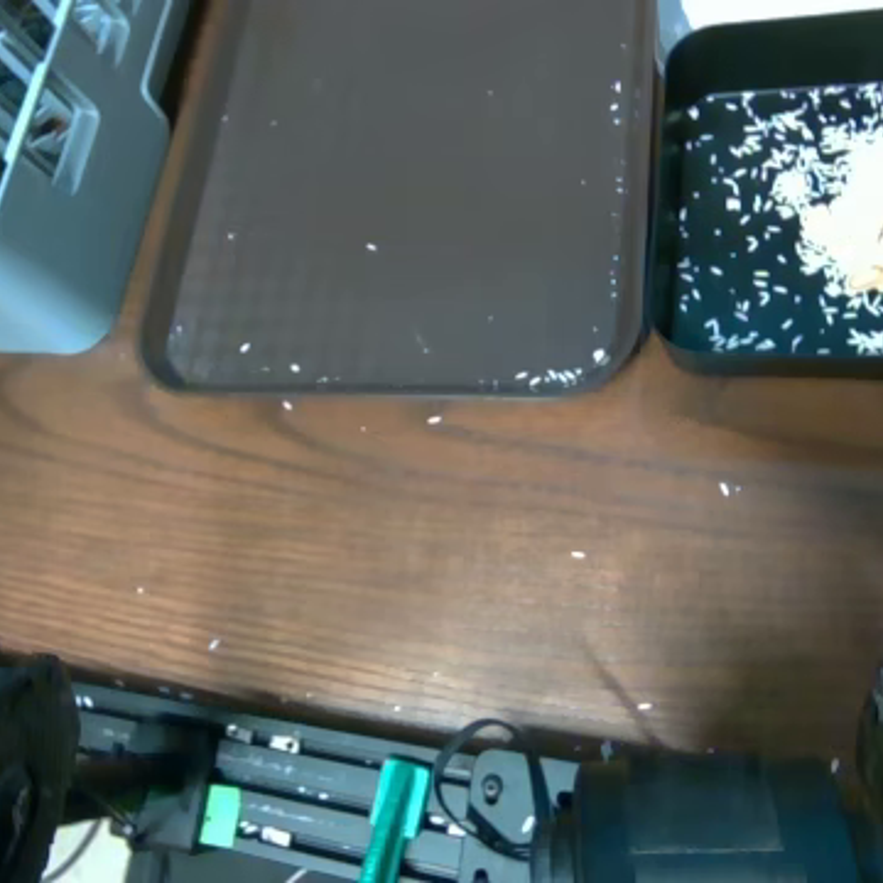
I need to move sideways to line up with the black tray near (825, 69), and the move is 18.9 cm right.
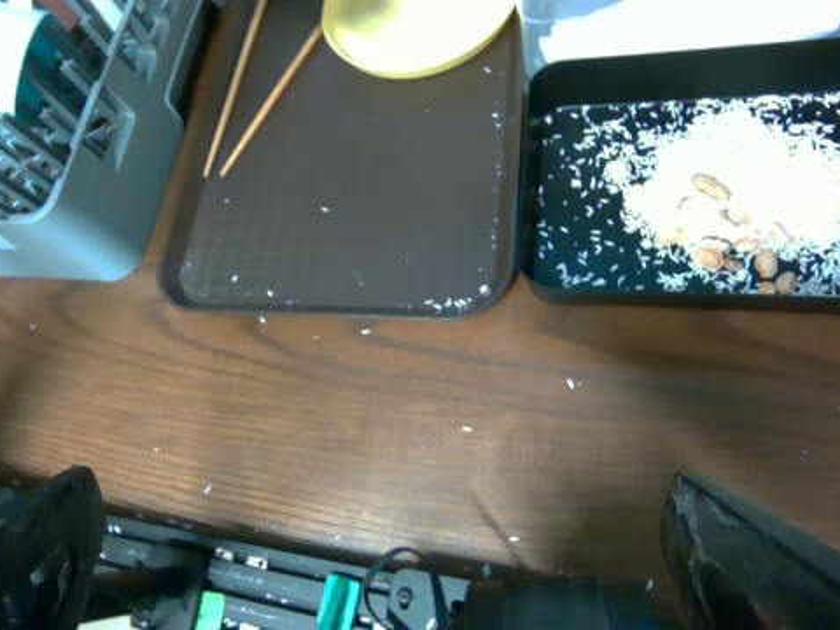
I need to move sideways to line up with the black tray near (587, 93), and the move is 16.0 cm right.
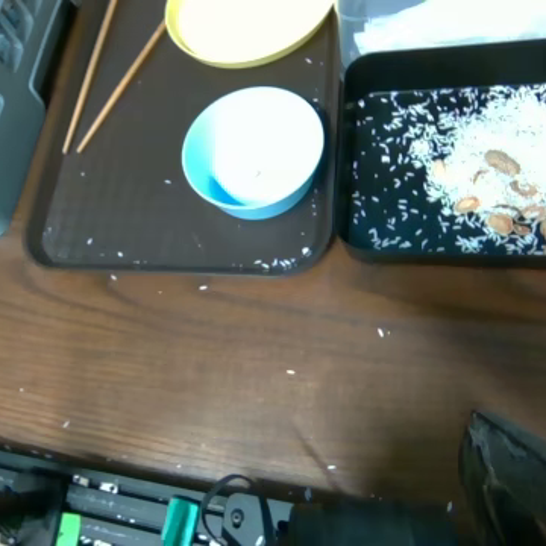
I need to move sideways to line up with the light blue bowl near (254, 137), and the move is 3.7 cm right.
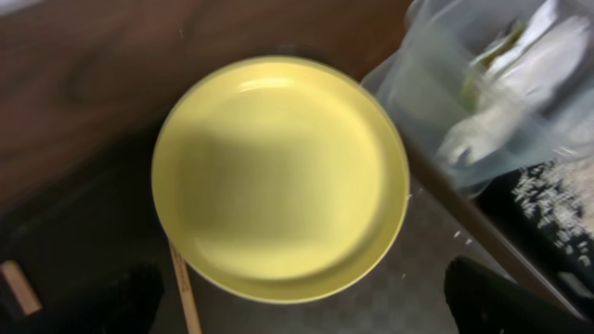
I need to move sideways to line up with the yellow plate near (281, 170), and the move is 1.3 cm left.
